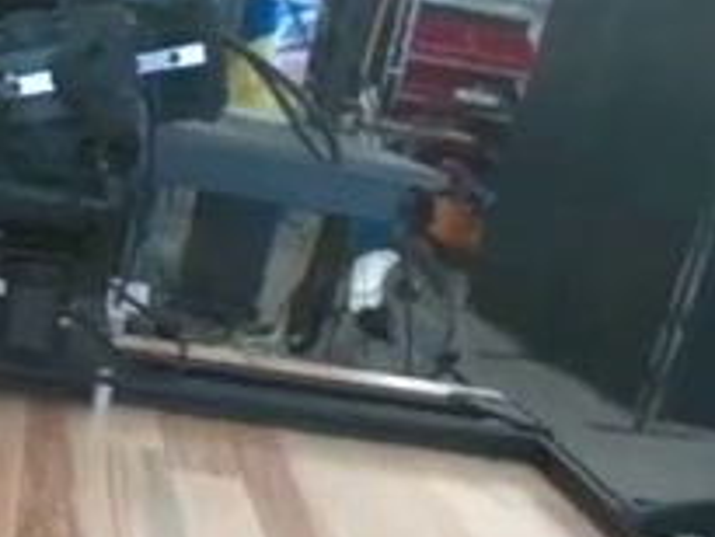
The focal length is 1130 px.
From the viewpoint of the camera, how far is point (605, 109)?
15.259ft

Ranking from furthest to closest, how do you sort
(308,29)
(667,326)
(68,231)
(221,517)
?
(667,326) > (308,29) > (68,231) > (221,517)

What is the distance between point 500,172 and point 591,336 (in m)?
0.98

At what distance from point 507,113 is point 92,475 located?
460.3 cm

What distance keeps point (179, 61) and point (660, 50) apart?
4065 millimetres

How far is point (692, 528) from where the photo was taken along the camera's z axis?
705 mm

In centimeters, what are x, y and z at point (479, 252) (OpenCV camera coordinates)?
(50.2, -5.4, 523.7)

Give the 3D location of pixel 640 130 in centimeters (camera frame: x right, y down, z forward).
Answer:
(97.7, -47.6, 448.2)

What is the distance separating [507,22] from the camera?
16.555 ft

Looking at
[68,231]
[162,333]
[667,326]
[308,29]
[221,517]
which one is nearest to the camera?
[221,517]

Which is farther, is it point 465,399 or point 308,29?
point 308,29

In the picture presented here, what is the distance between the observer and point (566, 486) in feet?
2.58

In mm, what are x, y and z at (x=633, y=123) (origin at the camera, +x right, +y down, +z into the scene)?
(962, -507, 4526)

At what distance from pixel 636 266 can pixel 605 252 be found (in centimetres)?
18.2

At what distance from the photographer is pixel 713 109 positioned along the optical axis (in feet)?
13.73

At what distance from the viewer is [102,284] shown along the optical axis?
741mm

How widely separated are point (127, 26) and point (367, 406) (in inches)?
14.14

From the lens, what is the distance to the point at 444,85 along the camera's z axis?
199.39 inches

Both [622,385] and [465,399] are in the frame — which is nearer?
[465,399]

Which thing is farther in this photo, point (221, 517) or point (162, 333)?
point (162, 333)

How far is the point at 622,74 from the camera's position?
4.60 metres

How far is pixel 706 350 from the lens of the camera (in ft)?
13.98

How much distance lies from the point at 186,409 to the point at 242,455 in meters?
0.07
